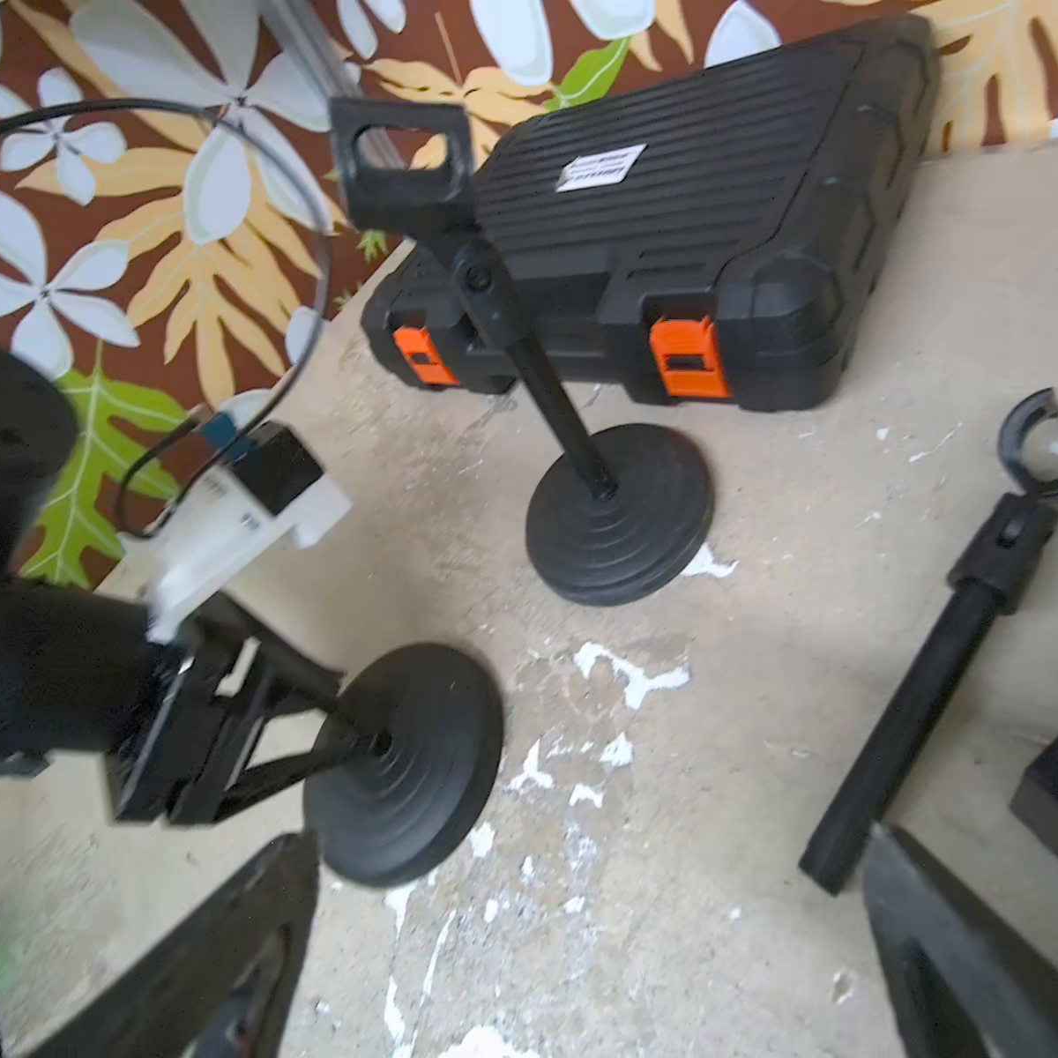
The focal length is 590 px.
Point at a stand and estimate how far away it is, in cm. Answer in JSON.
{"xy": [624, 501], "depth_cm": 32.0}
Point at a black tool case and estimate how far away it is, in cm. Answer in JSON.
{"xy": [695, 277], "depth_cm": 30.7}
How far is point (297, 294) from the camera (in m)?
0.715
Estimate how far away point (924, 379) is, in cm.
31.2
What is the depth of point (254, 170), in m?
0.654
